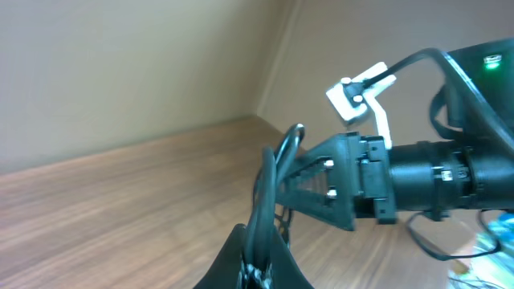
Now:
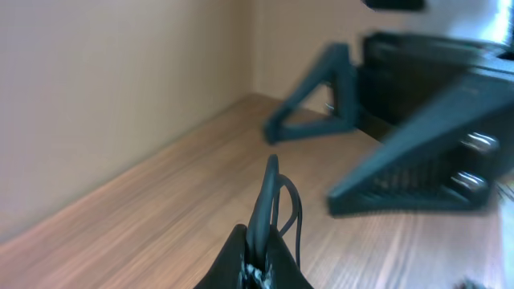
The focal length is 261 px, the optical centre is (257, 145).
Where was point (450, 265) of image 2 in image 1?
out of view
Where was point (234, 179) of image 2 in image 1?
[215, 190]
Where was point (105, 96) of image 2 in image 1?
[119, 73]
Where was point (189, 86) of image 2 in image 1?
[199, 89]
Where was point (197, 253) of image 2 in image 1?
[159, 253]
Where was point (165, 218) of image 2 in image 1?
[136, 208]
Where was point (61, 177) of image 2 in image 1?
[46, 135]
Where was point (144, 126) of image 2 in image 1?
[144, 112]
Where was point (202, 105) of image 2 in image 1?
[205, 110]
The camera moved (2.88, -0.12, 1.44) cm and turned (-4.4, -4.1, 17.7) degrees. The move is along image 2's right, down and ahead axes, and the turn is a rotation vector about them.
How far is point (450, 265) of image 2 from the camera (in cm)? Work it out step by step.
Match in image 1: out of view, so can't triangulate
Depth: about 47.6 cm
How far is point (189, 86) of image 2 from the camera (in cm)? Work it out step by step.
Match in image 1: (199, 89)
Lens distortion: small
With the camera's turn undone = (199, 89) rotated by (4.4, 4.1, -17.7) degrees = (200, 87)
Parallax in x = 200 - 189 = 11 px
Pixels from centre = 200 - 257 = -57 px
Depth = (focal length * move right - pixels from centre * move ahead) / parallax = (261 * 2.88 - (-57) * 1.44) / 11 = (751.68 - (-82.08)) / 11 = 833.76 / 11 = 75.8 cm
